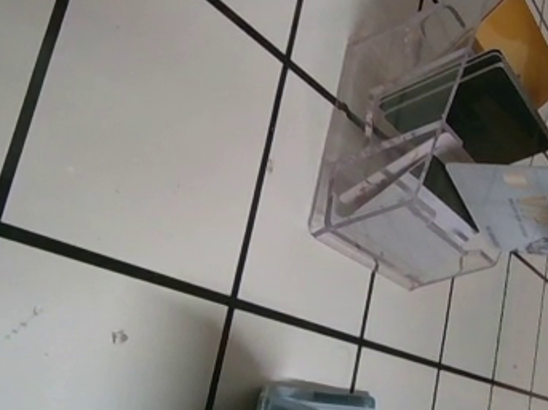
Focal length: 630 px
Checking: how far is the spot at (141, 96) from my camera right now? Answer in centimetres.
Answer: Somewhere near 19.9cm.
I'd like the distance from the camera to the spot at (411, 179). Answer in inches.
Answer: About 10.4in from the camera.
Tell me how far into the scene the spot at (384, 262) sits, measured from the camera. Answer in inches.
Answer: Approximately 12.3in.
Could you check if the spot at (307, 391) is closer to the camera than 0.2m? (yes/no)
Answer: No
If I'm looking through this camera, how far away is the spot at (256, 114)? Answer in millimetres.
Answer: Looks like 244mm.
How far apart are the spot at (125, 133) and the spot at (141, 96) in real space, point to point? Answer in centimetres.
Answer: About 1.3cm apart.
